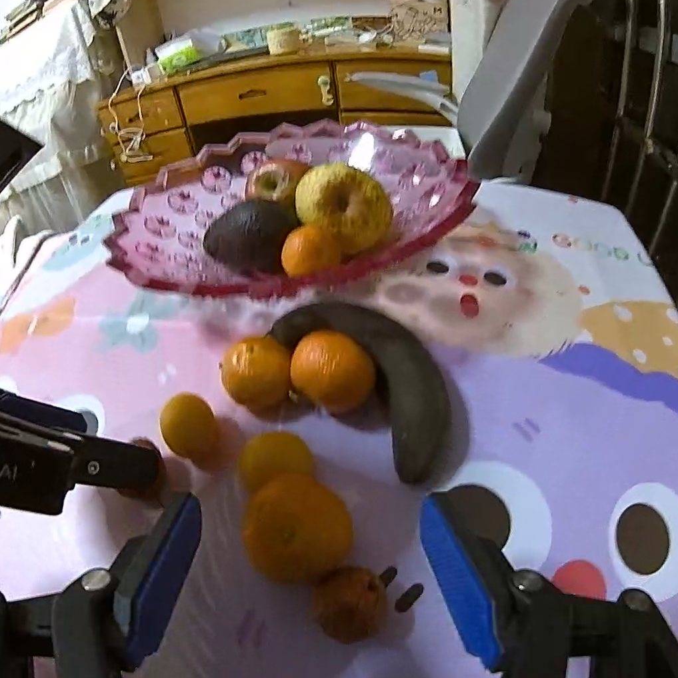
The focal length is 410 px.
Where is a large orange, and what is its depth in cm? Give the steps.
Position in the image: (333, 369)
Opposite edges: (296, 347), (368, 395)
Size in pixels = √((368 - 296)² + (395 - 347)²) = 87 px
True size ≈ 4.4 cm
Distance from the camera = focal length × true size / size in pixels = 410 × 4.4 / 87 = 20.7 cm
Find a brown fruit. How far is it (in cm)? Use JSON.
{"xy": [351, 595], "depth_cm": 14.2}
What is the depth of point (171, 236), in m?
0.310
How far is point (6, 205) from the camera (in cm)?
127.7
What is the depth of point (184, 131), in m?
1.086
